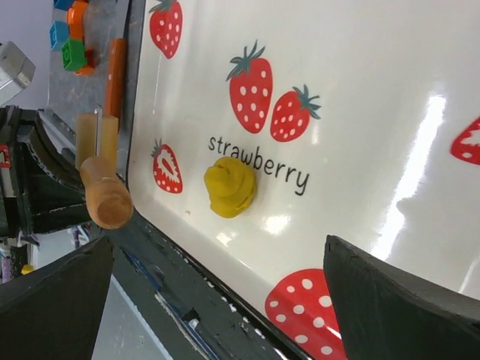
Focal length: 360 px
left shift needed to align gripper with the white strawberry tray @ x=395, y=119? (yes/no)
No
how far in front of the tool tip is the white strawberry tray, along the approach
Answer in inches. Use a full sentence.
Along the tool axis, the white strawberry tray sits beyond the tool tip by 2.8 inches.
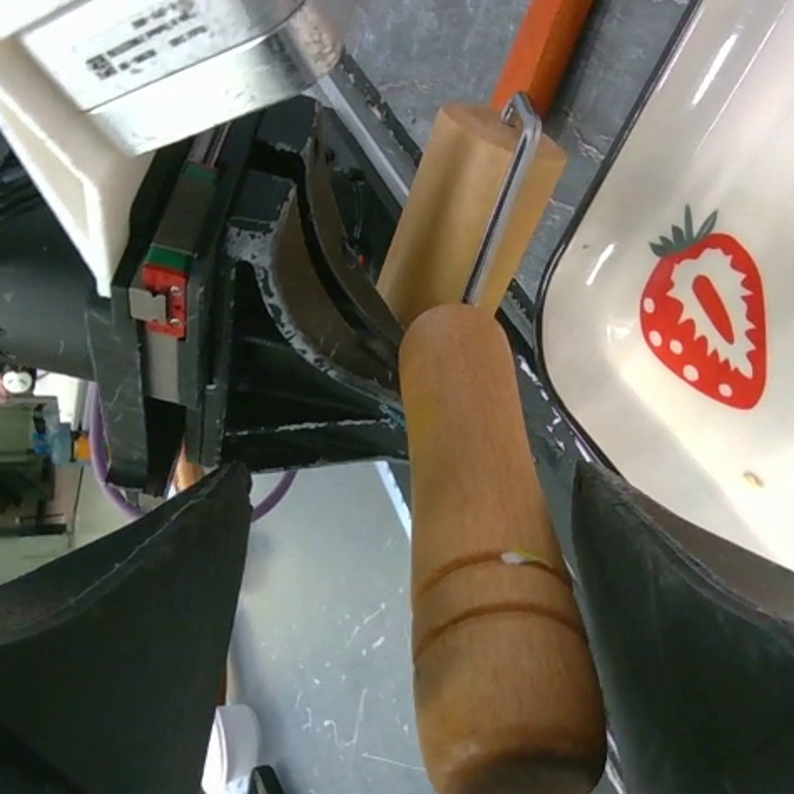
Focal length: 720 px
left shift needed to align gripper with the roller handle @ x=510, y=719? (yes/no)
No
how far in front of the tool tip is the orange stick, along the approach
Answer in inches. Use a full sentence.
Along the tool axis, the orange stick sits beyond the tool tip by 8.1 inches.
